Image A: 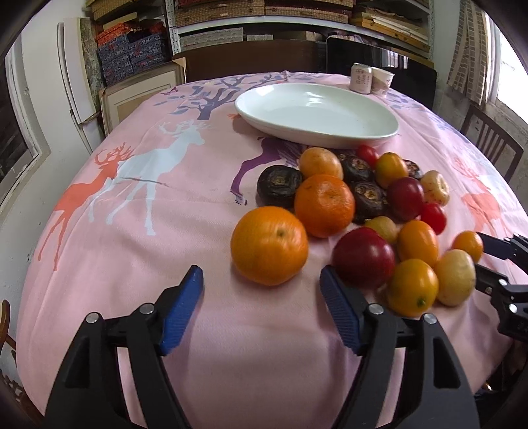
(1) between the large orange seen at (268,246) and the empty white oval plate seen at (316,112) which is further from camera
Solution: the empty white oval plate
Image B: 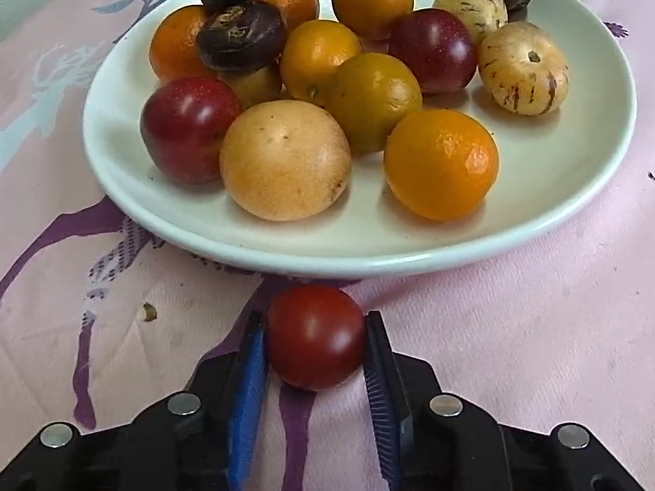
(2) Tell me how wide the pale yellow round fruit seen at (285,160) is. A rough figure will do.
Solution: 4 centimeters
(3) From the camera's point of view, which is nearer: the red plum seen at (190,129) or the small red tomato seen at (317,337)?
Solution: the small red tomato
